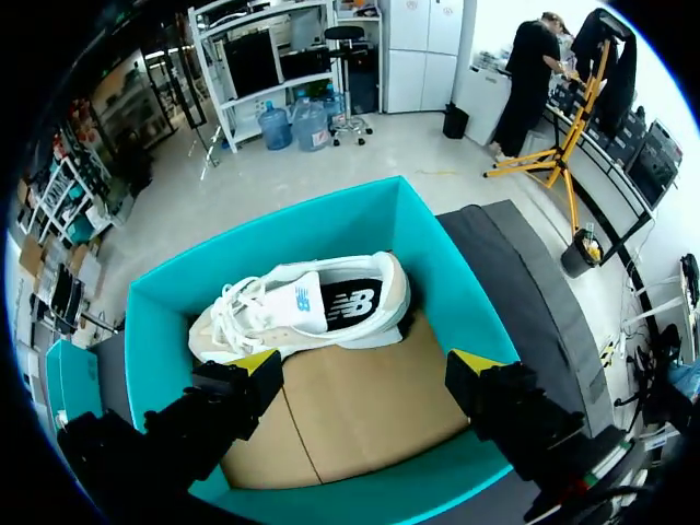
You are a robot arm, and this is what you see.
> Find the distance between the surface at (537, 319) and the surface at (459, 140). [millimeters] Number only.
2196
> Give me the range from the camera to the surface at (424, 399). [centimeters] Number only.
24.2
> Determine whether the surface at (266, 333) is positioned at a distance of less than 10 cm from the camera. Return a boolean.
false
